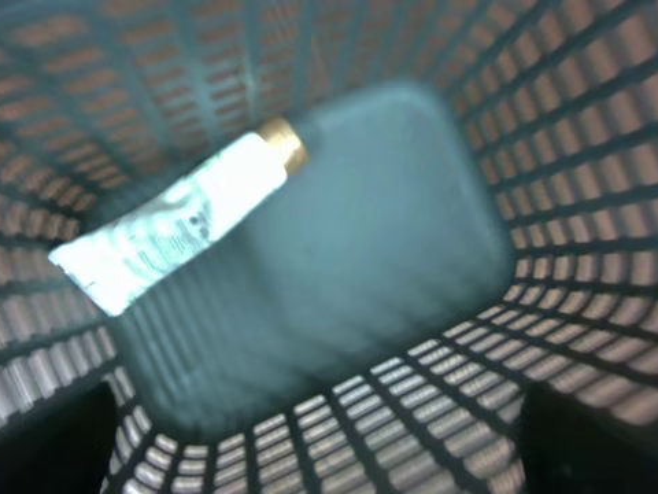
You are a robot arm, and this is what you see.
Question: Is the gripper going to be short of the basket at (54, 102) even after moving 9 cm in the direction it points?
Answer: yep

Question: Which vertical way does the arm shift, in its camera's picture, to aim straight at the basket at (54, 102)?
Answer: up

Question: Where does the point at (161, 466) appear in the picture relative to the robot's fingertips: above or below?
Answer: below

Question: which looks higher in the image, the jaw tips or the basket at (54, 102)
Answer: the basket at (54, 102)

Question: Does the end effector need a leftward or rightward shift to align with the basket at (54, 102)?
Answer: left

